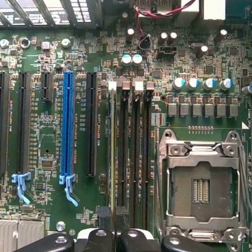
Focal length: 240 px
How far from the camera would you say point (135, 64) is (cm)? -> 21.2 cm
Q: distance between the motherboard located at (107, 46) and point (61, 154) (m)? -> 0.105 m
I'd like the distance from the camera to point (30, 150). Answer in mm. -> 208 mm
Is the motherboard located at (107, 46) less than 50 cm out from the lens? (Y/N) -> Y
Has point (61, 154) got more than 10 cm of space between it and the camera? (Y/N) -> Y
